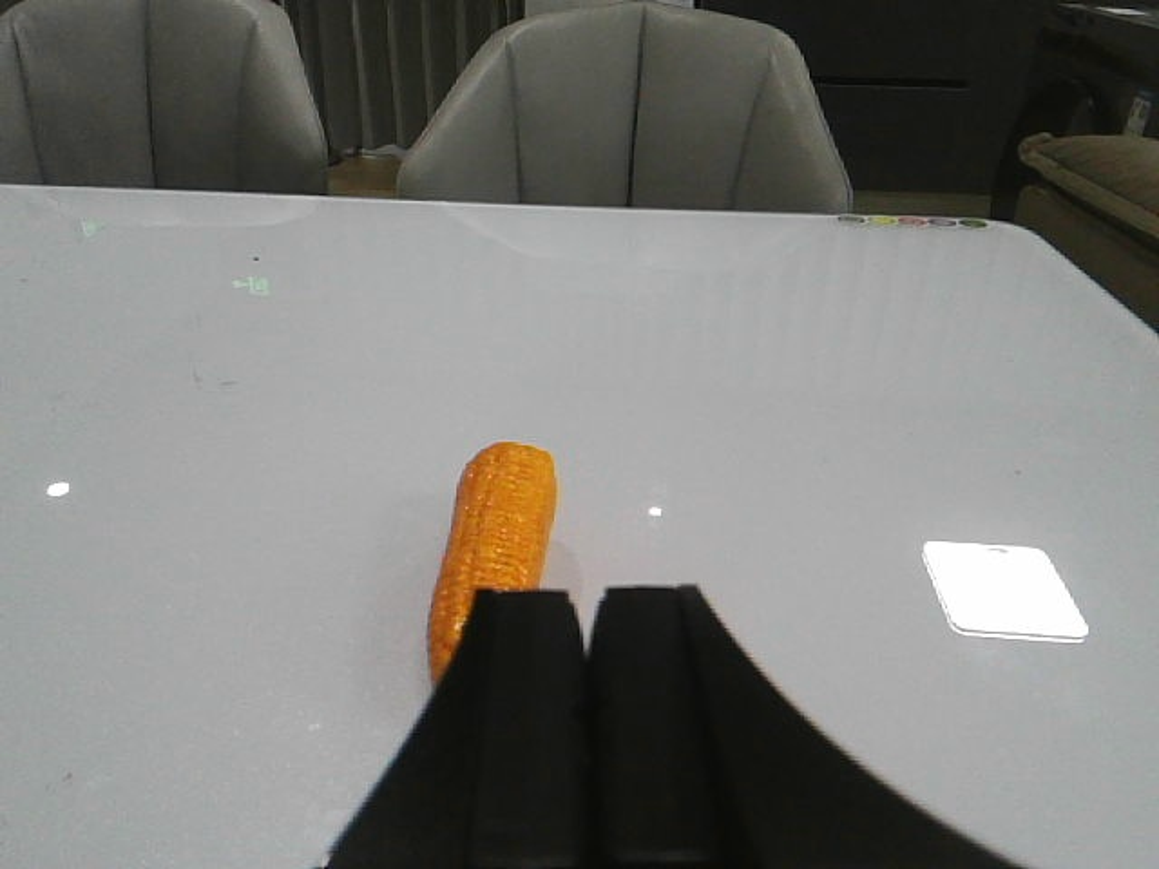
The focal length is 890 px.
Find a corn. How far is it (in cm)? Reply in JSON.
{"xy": [495, 534], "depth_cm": 34.0}
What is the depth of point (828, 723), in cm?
32.5
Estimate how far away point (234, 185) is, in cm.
113.6
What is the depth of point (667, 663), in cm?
10.1
